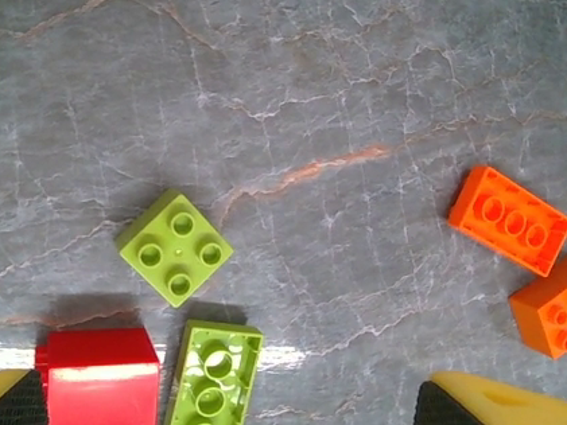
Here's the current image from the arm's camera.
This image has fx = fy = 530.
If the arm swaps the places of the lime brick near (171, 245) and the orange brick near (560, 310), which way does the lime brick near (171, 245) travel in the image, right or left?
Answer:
Right
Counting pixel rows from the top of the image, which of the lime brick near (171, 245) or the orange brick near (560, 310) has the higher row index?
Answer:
The orange brick
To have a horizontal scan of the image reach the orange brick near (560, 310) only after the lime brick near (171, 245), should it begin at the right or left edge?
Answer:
Left
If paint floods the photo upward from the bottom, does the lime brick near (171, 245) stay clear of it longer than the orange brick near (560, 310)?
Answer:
Yes
